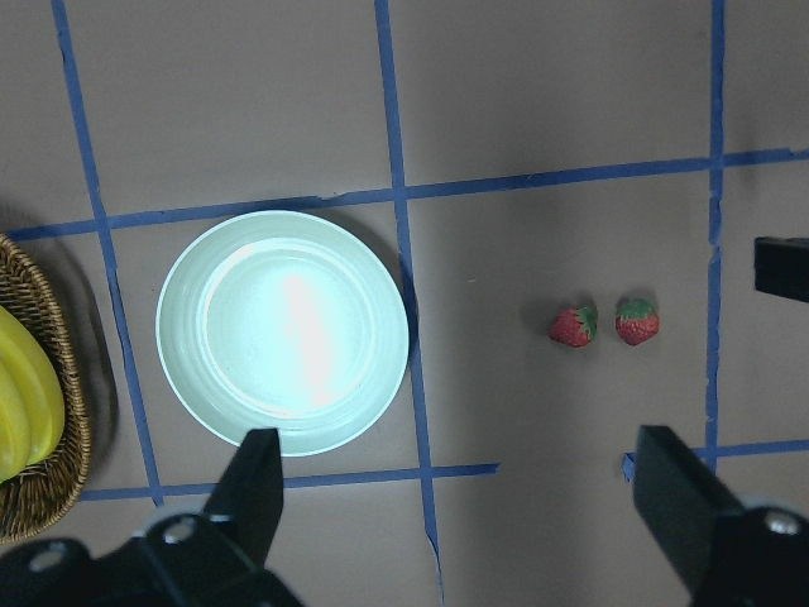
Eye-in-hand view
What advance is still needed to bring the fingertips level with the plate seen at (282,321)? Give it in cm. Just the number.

30.6

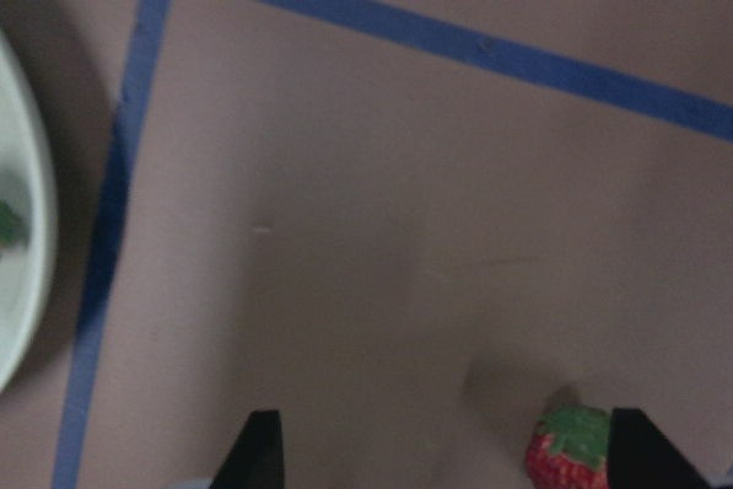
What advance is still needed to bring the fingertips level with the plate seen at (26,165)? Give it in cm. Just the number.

2.4

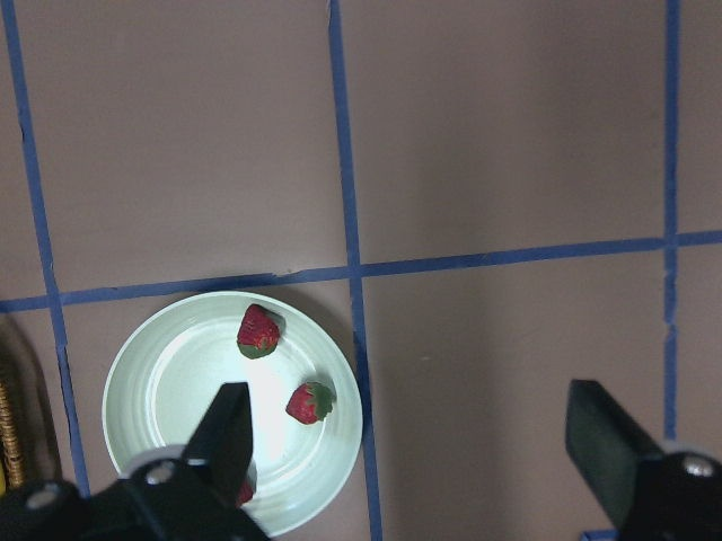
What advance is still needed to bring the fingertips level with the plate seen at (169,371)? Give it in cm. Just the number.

22.9

